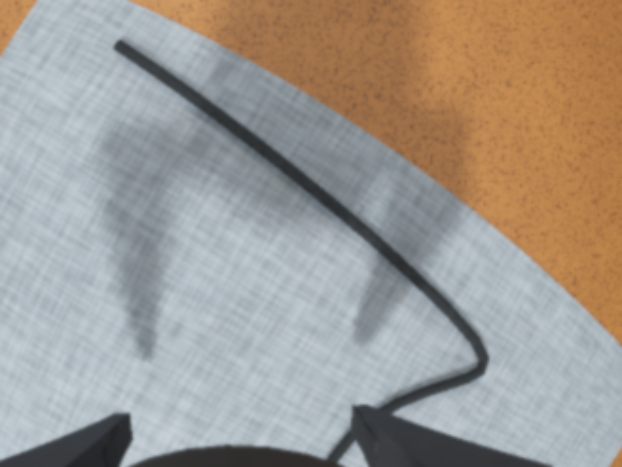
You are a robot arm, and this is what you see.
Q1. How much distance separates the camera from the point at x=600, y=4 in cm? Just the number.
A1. 21

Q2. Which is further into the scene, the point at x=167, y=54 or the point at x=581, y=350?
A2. point at x=581, y=350

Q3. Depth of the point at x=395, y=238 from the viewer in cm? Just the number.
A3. 18

